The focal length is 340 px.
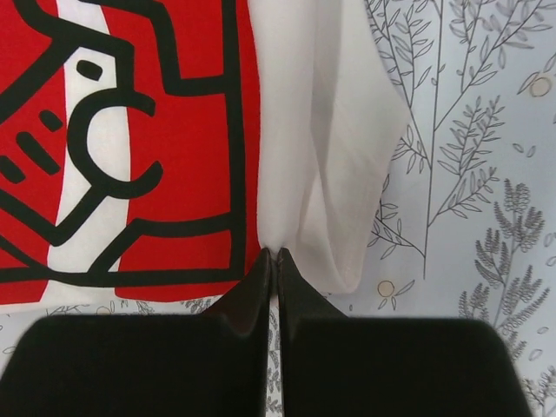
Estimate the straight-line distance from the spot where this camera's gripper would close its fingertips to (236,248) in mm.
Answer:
25

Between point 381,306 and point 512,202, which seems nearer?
point 512,202

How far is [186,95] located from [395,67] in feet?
0.294

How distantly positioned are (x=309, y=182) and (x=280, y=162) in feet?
0.056

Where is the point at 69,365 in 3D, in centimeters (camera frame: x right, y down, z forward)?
(-1.9, 1.4, 3.1)

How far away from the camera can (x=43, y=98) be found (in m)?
0.144

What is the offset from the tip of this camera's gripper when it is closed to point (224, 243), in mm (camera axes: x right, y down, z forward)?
(-24, -4, 15)

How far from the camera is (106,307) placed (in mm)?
194

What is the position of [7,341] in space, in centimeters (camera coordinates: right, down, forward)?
(-17.4, 8.3, 21.7)

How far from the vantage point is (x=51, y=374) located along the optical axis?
0.100ft

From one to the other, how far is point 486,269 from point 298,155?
10.2 cm

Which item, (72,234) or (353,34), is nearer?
(353,34)

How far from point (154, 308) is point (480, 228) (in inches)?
6.78

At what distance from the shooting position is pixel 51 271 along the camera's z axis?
0.167 m

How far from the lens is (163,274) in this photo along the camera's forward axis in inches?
6.64

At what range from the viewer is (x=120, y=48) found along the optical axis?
0.455 feet

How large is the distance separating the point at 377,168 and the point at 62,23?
144 millimetres

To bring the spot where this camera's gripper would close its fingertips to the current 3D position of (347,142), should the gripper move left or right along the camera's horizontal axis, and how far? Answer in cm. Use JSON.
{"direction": "right", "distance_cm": 3.2}

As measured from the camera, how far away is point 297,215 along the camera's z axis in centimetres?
15.3

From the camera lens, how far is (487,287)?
6.23 inches

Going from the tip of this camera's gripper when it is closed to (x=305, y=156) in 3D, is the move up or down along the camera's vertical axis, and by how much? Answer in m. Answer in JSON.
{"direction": "up", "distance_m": 0.043}

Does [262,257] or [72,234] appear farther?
[72,234]

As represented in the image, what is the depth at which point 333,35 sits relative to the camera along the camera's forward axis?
5.52 inches

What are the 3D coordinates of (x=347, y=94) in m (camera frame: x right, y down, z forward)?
(0.030, -0.051, 0.146)

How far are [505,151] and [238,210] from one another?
11.9 centimetres
